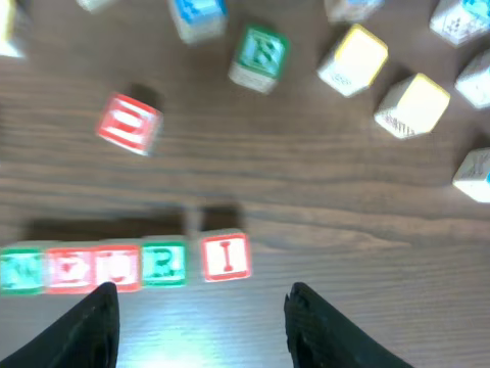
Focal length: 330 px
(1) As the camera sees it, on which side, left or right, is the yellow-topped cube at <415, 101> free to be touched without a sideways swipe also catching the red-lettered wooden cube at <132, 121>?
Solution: right
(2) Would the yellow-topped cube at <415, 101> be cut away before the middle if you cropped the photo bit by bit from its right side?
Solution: yes
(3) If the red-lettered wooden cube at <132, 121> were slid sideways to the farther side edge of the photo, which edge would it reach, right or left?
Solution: right
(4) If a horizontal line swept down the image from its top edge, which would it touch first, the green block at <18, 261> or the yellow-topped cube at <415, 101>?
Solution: the yellow-topped cube
